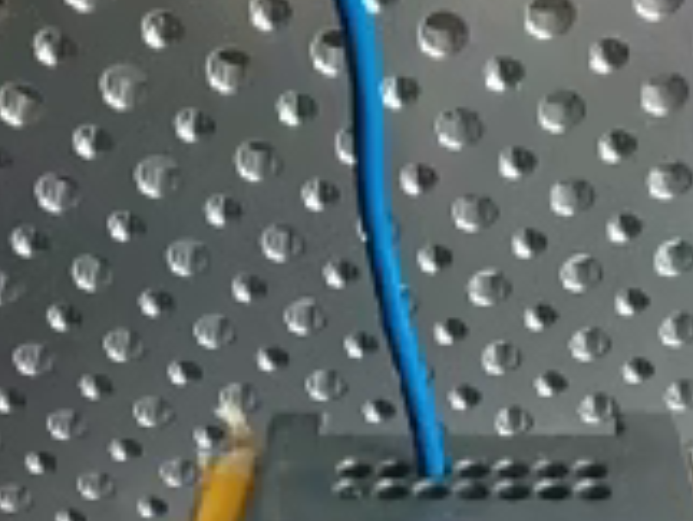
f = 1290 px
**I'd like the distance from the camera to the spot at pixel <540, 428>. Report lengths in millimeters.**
301 millimeters

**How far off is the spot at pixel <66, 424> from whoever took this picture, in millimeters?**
304 millimeters

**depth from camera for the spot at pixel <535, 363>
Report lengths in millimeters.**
289 millimeters

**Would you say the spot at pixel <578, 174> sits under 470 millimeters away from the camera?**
Yes

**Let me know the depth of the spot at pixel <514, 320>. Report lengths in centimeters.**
28.1 centimeters

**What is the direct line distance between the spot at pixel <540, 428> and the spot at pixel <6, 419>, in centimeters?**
12.2 centimeters

